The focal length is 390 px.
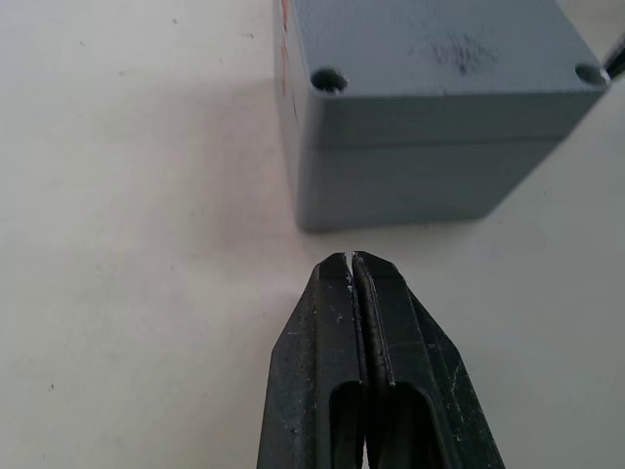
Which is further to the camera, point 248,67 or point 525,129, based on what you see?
point 248,67

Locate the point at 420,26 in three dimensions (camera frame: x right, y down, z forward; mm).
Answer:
(26, -49, 90)

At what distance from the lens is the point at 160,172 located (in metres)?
0.129

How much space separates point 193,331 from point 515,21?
11.5 cm

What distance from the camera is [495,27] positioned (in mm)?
92

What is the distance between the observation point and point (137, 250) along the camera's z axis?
0.115 meters

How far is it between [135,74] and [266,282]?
101mm

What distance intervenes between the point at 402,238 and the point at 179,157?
81 millimetres

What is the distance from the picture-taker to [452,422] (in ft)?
0.176

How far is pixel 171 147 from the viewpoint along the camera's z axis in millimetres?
134

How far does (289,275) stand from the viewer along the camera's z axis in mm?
116

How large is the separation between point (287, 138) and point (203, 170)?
0.032 metres

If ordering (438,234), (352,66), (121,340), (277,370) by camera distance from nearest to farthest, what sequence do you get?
1. (277,370)
2. (352,66)
3. (121,340)
4. (438,234)

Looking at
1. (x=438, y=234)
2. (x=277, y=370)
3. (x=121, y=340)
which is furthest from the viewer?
(x=438, y=234)

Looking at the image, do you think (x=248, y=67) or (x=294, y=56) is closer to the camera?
(x=294, y=56)

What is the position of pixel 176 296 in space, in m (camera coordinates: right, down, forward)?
(-0.039, 0.018, 0.110)

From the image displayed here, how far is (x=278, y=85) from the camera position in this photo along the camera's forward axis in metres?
0.136

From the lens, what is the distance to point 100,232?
0.384ft

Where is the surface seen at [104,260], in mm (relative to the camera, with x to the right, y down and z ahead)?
(-61, 8, 113)

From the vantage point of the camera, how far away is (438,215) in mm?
126

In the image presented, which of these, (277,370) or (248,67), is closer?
(277,370)

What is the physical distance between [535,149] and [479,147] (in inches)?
0.72
